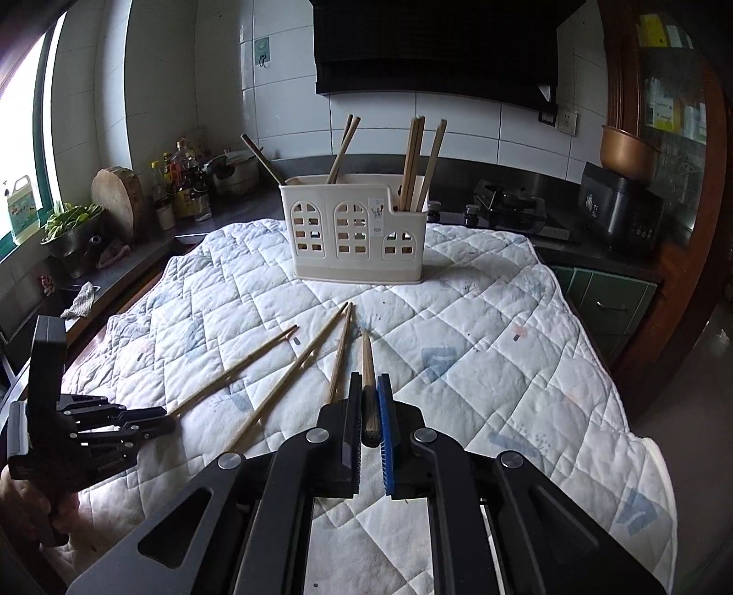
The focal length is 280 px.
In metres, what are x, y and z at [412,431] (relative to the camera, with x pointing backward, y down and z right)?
(-0.084, 0.038, 0.015)

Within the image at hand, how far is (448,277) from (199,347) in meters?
0.358

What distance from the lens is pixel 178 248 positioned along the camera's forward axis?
0.730 meters

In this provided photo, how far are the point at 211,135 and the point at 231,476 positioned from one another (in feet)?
4.696

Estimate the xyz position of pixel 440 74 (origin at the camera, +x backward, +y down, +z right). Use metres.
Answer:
(-0.698, -0.826, 0.260)

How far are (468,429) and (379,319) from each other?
16.8 cm

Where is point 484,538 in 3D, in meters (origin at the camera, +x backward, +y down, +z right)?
(-0.040, 0.046, 0.024)

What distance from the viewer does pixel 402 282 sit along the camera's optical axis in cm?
39.9

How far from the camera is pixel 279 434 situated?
217 mm

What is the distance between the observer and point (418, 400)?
245 mm

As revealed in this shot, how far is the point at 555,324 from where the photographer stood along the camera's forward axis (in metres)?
0.314

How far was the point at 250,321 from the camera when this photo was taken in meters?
0.338

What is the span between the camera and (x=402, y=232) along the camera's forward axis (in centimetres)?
35.3

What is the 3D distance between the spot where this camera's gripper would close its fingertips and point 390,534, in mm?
121

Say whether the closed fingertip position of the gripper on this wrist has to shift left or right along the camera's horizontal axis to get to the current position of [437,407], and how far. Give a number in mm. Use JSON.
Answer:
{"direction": "right", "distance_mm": 63}

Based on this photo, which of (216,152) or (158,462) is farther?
(216,152)

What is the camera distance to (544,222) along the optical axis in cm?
71.1

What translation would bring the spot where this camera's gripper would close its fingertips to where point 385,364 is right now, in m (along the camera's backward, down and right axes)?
(-0.152, 0.016, 0.019)

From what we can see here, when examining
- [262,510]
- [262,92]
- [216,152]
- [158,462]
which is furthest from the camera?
[216,152]

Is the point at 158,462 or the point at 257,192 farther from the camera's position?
the point at 257,192

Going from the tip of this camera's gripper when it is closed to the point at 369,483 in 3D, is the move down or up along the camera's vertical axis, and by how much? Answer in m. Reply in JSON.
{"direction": "down", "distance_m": 0.093}

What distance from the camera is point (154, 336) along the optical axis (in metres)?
0.319

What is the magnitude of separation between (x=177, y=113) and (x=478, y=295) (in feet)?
4.422

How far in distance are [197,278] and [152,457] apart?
0.332 metres

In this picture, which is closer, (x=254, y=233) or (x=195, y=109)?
(x=254, y=233)

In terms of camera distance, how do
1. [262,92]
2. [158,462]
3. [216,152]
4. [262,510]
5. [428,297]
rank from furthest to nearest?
[216,152] > [262,92] > [428,297] > [158,462] > [262,510]

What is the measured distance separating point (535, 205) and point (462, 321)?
662 mm
